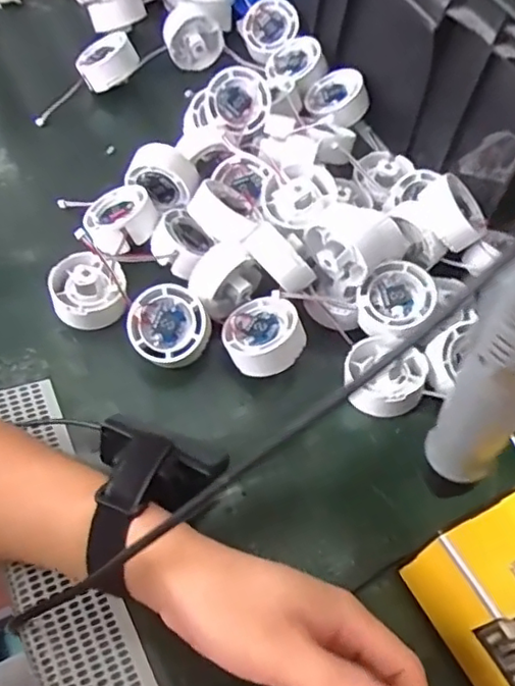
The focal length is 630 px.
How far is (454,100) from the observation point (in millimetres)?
543

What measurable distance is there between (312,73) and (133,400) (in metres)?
0.356

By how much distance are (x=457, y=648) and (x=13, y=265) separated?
415 mm

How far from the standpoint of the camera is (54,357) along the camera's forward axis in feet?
1.436

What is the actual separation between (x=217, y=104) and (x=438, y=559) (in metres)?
0.396

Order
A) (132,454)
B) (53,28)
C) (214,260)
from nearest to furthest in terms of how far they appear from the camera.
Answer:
(132,454), (214,260), (53,28)

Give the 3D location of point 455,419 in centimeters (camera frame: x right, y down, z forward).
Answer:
(8.7, 3.4, 28.3)

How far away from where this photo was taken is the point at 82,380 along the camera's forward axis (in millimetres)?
438

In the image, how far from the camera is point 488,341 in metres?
0.235

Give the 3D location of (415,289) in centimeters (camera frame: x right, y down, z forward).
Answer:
(11.0, -3.6, 45.3)

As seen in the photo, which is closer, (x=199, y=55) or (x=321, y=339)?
(x=321, y=339)

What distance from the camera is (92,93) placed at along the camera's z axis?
61.9 centimetres

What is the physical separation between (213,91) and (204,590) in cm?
41.6

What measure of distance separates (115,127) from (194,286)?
277 mm

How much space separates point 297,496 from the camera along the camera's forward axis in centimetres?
39.8

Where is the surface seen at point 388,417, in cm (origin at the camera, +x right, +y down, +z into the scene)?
(8.8, 5.1, 43.1)

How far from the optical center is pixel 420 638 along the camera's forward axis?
14.14 inches

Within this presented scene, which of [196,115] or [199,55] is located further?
[199,55]

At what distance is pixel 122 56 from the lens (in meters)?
0.601

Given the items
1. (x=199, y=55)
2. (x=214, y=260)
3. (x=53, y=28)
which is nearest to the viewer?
(x=214, y=260)

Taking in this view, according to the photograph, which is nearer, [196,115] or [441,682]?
[441,682]

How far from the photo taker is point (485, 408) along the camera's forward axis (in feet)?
0.865

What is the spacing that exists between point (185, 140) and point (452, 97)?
22.2 centimetres
